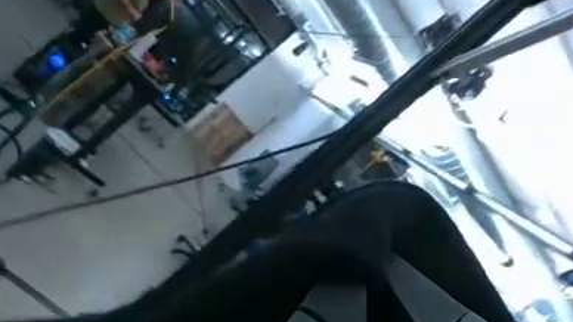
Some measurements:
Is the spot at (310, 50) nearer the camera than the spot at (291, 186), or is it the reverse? the spot at (291, 186)
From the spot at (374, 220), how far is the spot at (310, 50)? 5.31 m
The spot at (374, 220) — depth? 0.10 m
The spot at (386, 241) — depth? 0.10 m
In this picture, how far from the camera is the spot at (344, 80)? 5.26 m
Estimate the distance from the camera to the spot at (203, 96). 5.05 m
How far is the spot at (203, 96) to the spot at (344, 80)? 1.53 m
